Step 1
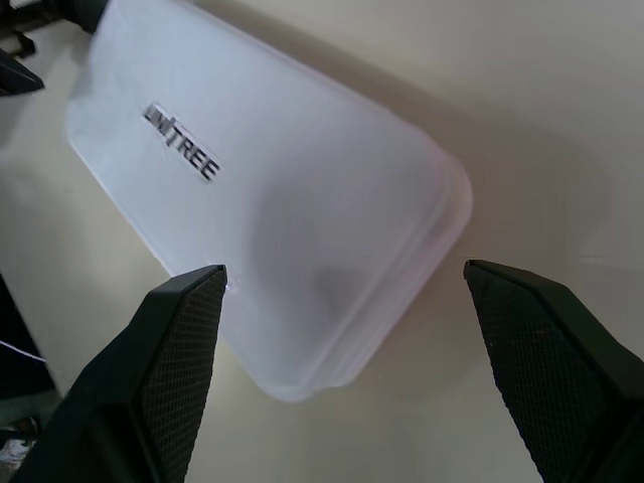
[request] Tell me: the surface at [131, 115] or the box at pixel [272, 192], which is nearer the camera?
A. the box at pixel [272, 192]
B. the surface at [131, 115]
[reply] A. the box at pixel [272, 192]
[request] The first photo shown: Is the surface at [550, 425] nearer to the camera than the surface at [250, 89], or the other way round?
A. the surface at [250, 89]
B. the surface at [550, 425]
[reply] B. the surface at [550, 425]
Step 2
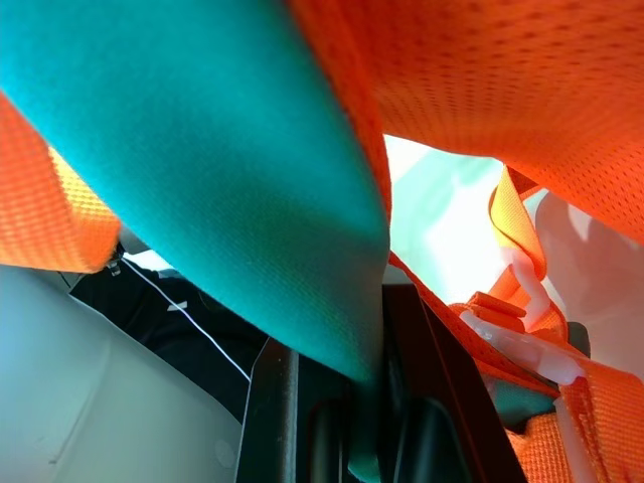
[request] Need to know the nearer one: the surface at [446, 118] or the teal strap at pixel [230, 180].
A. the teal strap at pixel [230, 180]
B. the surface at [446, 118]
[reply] A. the teal strap at pixel [230, 180]
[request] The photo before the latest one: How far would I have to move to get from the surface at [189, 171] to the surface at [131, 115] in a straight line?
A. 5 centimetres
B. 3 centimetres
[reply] A. 5 centimetres
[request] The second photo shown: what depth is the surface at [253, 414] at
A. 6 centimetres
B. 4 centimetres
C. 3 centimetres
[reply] A. 6 centimetres
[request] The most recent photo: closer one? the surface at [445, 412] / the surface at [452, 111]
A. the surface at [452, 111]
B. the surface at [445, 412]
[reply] B. the surface at [445, 412]
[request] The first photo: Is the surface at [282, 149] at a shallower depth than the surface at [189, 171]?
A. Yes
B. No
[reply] A. Yes
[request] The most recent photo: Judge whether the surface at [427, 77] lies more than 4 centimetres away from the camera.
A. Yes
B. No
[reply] A. Yes
